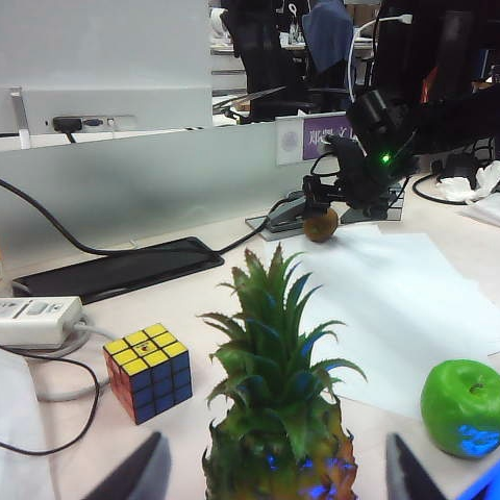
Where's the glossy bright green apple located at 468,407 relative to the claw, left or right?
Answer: Pretty sure it's right.
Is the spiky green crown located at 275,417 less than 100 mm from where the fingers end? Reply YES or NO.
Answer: NO
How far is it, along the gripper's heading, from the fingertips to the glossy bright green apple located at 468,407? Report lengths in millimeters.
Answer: Close to 219 mm.
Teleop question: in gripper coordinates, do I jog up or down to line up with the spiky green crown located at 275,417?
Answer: For pointing at the spiky green crown located at 275,417, the required vertical shift in the gripper's own frame is down.
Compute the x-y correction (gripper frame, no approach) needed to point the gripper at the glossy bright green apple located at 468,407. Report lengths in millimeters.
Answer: Move the gripper 129 mm to the right and 226 mm down.
